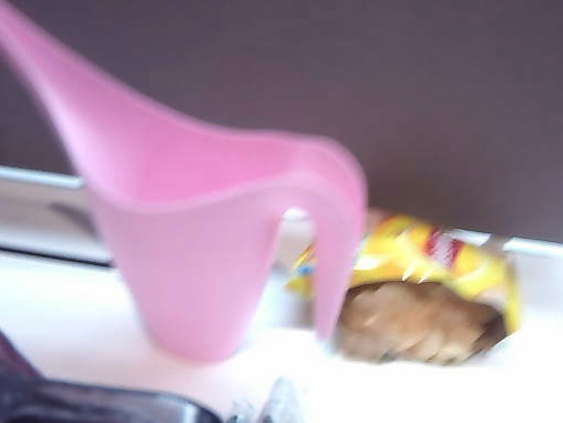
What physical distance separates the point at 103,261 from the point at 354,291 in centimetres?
27.7

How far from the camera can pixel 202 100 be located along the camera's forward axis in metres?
0.54

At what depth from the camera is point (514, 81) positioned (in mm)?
467

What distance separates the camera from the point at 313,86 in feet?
1.66

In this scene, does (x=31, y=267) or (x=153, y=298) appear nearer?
(x=153, y=298)

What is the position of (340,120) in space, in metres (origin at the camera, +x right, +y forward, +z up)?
(0.061, 0.523, 0.094)

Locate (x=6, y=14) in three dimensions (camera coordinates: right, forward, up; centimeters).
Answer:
(-19.3, 36.6, 13.7)

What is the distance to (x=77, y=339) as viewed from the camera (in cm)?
46.6

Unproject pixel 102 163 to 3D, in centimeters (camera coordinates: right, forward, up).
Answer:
(-13.0, 37.2, 3.4)

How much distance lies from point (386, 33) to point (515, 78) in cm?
12.7

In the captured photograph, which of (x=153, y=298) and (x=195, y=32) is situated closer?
(x=153, y=298)

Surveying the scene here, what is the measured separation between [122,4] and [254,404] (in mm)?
391

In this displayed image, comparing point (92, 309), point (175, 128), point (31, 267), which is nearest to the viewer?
point (175, 128)

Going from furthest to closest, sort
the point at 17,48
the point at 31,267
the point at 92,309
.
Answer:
the point at 31,267 → the point at 92,309 → the point at 17,48

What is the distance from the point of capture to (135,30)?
0.51 meters

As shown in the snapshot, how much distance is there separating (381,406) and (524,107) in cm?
30.8

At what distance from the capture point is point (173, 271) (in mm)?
361

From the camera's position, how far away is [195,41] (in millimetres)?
506

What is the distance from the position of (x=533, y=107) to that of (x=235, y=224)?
327mm

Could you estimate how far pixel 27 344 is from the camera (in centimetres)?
45.9

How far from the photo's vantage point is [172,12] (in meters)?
0.49

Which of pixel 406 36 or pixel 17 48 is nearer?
pixel 17 48

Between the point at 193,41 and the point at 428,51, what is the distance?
226 mm
